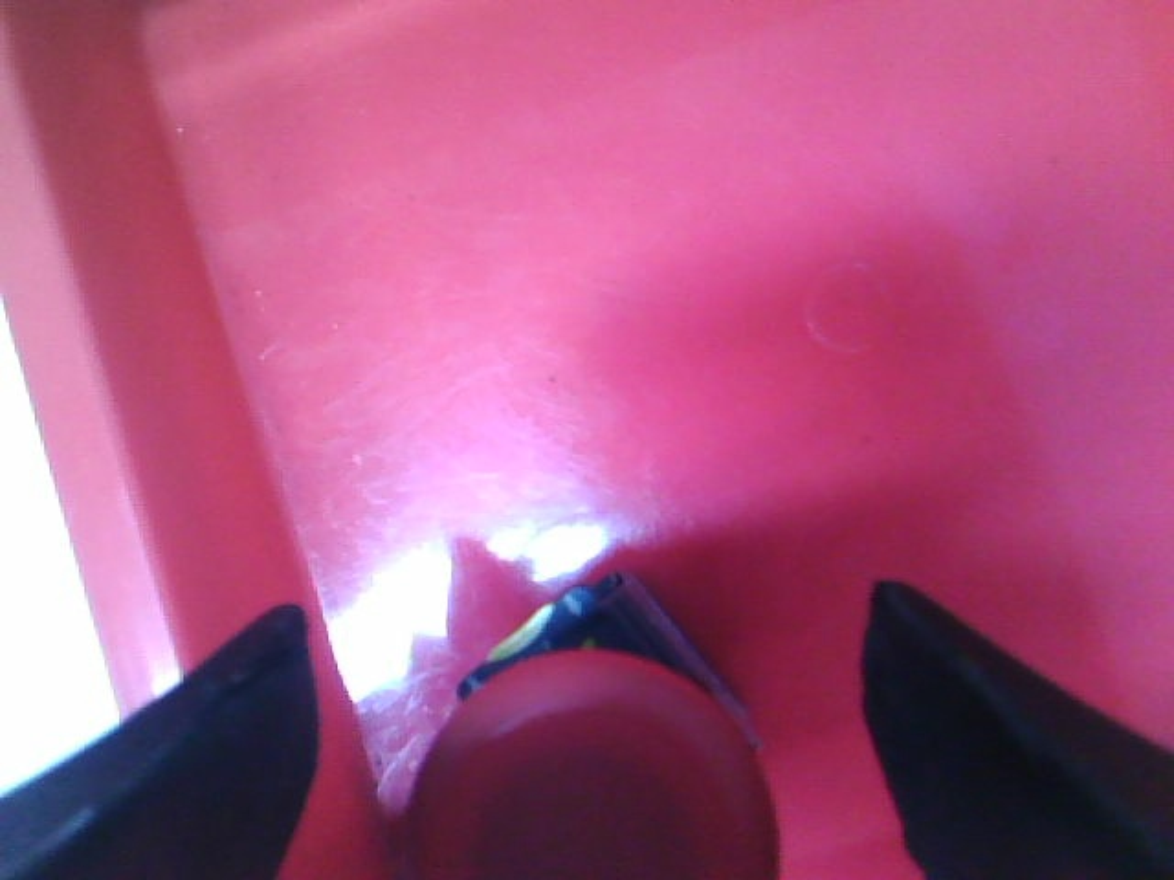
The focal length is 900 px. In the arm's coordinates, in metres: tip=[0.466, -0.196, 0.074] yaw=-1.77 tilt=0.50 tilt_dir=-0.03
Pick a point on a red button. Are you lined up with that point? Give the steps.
Red button: at (587, 780)
Where the gripper would land: (604, 666)
Error right in the image ≈ 0.001 m
Error up in the image ≈ -0.006 m
Image right, in the arm's axes = (cos(yaw), sin(yaw)) = (cos(-1.77), sin(-1.77)) = (-0.198, -0.980)
Image up, in the arm's axes = (-sin(yaw), cos(yaw)) = (0.980, -0.198)
Move = error right × image right + error up × image up = 0.001 × (-0.198, -0.980) + (-0.006) × (0.980, -0.198) = (-0.006, 0.000) m
New position = tip + move = (0.466, -0.196) + (-0.006, 0.000) = (0.460, -0.196) m
Length of the move = √((-0.006)² + 0.000²) = 0.006 m
Lined up (within 0.02 m)? 0.006 < 0.02, so yes
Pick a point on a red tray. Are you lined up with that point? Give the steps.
Red tray: at (642, 277)
Where the gripper would land: (604, 666)
Error right in the image ≈ 0.005 m
Error up in the image ≈ 0.065 m
Image right, in the arm's axes = (cos(yaw), sin(yaw)) = (cos(-1.77), sin(-1.77)) = (-0.198, -0.980)
Image up, in the arm's axes = (-sin(yaw), cos(yaw)) = (0.980, -0.198)
Move = error right × image right + error up × image up = 0.005 × (-0.198, -0.980) + 0.065 × (0.980, -0.198) = (0.063, -0.018) m
New position = tip + move = (0.466, -0.196) + (0.063, -0.018) = (0.529, -0.214) m
Length of the move = √(0.063² + (-0.018)²) = 0.066 m
Lined up (within 0.02 m)? 0.066 ≥ 0.02, so no
